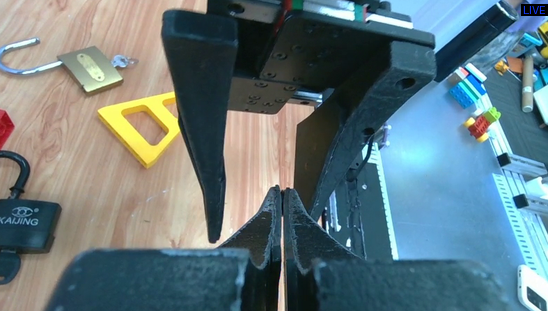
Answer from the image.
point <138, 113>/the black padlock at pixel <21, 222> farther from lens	Point <138, 113>
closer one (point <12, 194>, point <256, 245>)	Point <256, 245>
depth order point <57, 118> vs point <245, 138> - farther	Point <245, 138>
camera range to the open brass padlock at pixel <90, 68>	409 mm
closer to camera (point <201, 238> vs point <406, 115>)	Point <201, 238>
